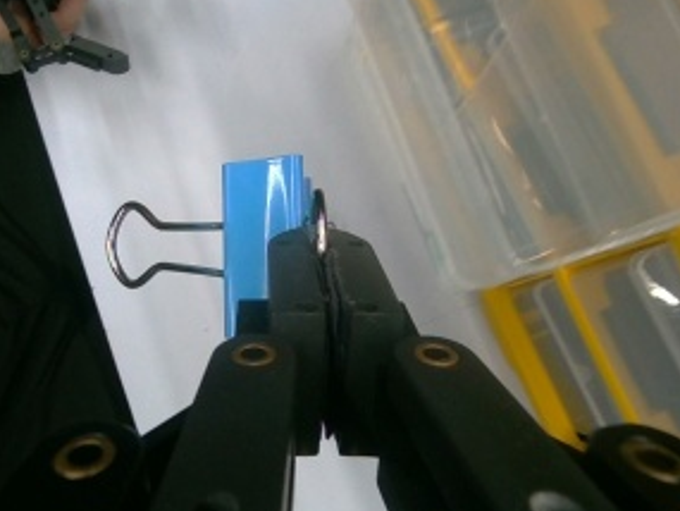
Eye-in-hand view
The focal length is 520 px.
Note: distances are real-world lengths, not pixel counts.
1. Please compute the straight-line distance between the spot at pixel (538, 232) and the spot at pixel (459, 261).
121 mm
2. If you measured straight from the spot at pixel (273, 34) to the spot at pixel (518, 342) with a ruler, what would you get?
330 mm
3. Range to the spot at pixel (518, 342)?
405 mm
